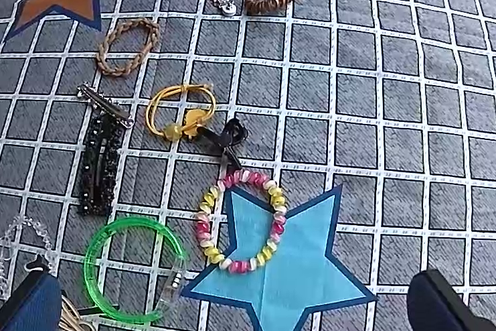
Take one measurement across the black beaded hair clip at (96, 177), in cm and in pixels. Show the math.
True size ≈ 8.3 cm
Endpoints: (91, 214), (107, 112)
Size in the image = sqrt((107 - 91)^2 + (214 - 112)^2) = 103 px
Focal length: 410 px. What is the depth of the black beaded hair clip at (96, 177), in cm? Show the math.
Distance from the camera = focal length * true size / size in the image = 410 * 8.3 / 103 = 33.0 cm
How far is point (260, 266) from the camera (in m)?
0.288
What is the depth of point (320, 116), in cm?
32.3
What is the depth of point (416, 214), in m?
0.295
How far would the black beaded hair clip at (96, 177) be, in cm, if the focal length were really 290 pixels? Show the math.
Distance from the camera = focal length * true size / size in the image = 290 * 8.3 / 103 = 23.4 cm
